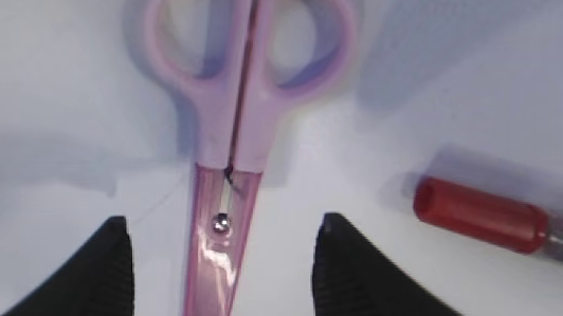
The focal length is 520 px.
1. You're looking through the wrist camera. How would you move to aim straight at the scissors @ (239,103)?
right by 0.5 cm, up by 2.1 cm
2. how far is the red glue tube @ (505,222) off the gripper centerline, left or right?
right by 7.7 cm
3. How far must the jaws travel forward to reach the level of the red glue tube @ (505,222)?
1.6 cm
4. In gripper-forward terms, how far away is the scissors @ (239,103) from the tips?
2.5 cm
